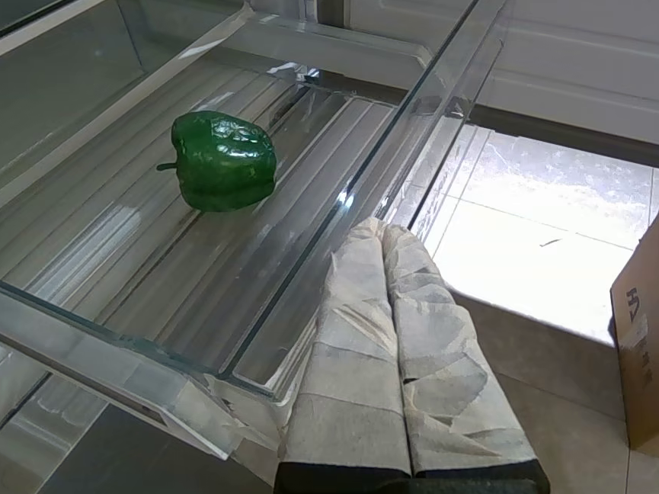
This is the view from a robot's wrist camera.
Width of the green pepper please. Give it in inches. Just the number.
3.2
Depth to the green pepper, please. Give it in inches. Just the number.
15.4
